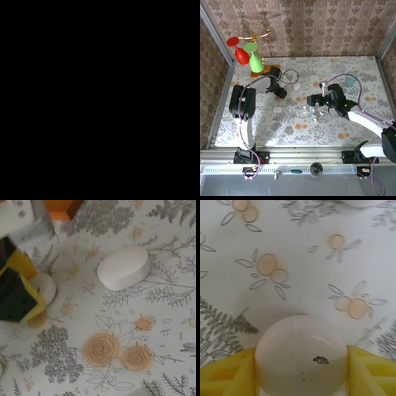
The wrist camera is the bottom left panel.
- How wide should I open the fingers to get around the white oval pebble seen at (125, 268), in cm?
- That'd be about 5.7 centimeters.
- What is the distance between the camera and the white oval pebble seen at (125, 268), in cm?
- The depth is 27.5 centimeters.
